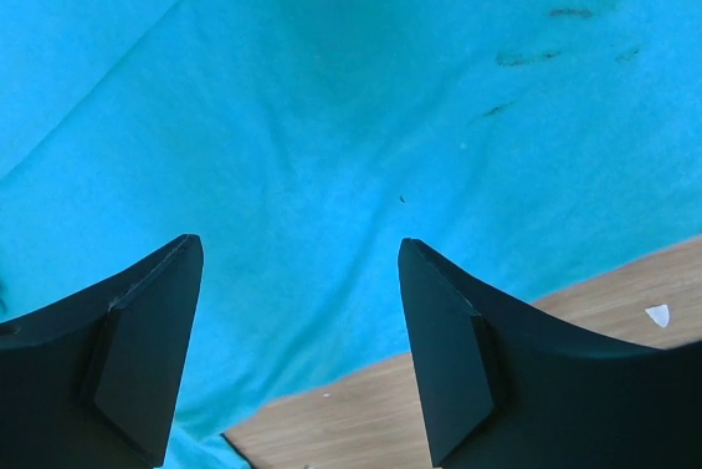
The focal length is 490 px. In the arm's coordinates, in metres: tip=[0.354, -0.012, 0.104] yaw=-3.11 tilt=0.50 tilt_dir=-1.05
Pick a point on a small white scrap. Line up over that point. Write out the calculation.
Small white scrap: at (659, 314)
Spot straight below the gripper: (348, 148)
Error right in the image ≈ 0.155 m
Error up in the image ≈ -0.073 m
Image right, in the arm's axes = (cos(yaw), sin(yaw)) = (cos(-3.11), sin(-3.11)) = (-1.000, -0.032)
Image up, in the arm's axes = (-sin(yaw), cos(yaw)) = (0.032, -1.000)
Move = error right × image right + error up × image up = 0.155 × (-1.000, -0.032) + (-0.073) × (0.032, -1.000) = (-0.157, 0.068) m
Goal = tip + move = (0.354, -0.012) + (-0.157, 0.068) = (0.197, 0.056) m
Distance to move = √((-0.157)² + 0.068²) = 0.171 m
Lined up before the move (within 0.02 m)? 0.171 ≥ 0.02, so no
